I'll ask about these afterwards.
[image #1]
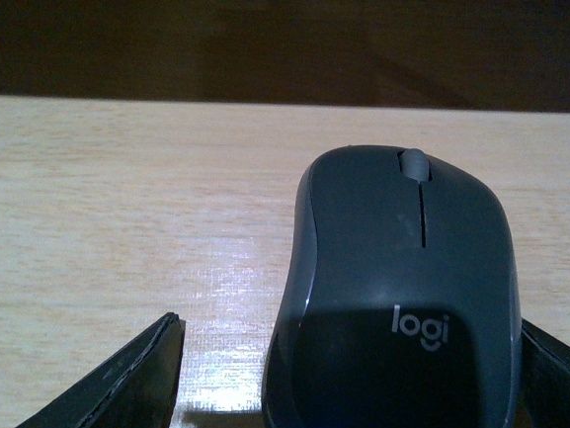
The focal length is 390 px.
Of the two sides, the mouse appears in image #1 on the right.
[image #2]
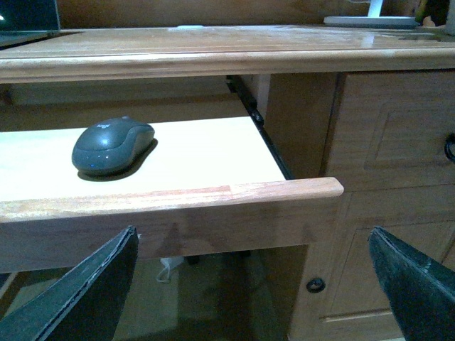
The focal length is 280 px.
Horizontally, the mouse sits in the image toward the left.
